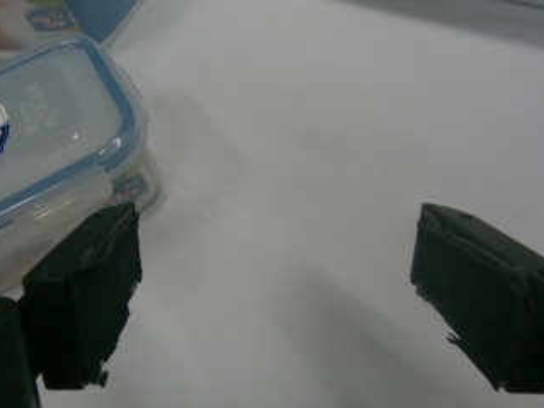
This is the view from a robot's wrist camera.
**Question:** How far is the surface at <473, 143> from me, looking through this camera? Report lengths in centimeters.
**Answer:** The depth is 17.5 cm.

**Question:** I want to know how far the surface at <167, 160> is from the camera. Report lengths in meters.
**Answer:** I'd estimate 0.188 m.

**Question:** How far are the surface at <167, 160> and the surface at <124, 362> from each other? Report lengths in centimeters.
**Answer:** roughly 9.8 cm

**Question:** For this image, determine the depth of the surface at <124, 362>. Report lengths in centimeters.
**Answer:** Looks like 13.7 cm.

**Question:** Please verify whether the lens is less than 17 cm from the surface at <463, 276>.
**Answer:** yep

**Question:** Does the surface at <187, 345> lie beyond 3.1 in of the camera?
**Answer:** yep

